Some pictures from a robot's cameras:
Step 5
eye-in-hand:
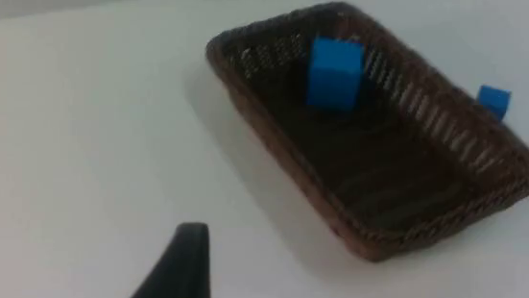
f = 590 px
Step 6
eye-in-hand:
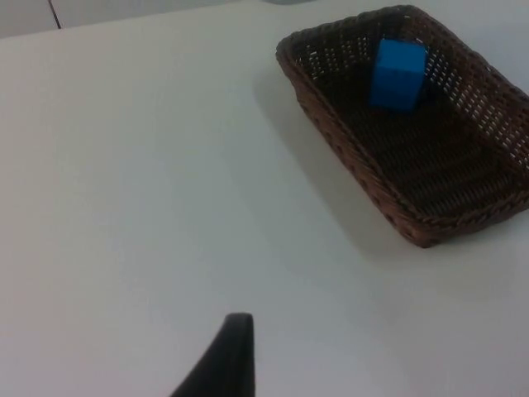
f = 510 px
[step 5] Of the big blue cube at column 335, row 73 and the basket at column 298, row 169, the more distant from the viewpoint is the big blue cube.
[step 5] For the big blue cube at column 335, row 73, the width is 5 centimeters.
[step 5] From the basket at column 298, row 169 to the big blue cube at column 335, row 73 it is 13 centimeters.
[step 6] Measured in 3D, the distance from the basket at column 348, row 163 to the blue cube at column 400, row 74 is 11 centimeters.
